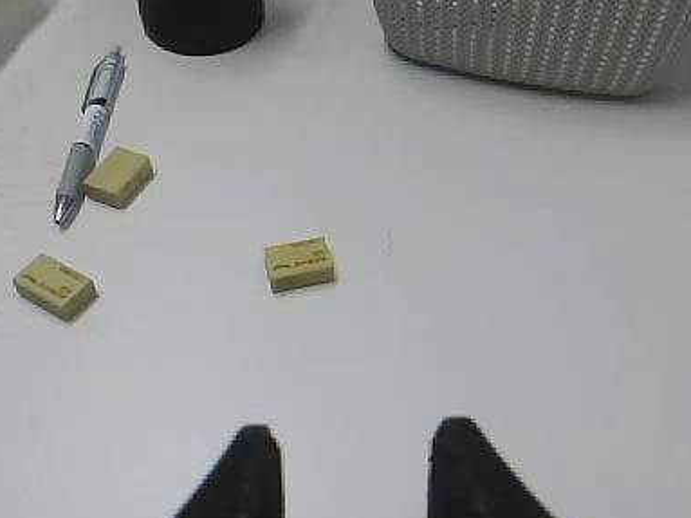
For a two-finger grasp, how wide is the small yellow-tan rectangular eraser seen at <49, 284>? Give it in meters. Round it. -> 0.02 m
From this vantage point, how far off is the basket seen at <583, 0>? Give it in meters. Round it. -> 0.46 m
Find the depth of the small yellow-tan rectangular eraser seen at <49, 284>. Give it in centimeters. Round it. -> 41 cm
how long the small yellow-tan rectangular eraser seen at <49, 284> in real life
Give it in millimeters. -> 34 mm
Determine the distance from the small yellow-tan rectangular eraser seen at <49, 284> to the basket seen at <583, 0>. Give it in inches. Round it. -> 12 in
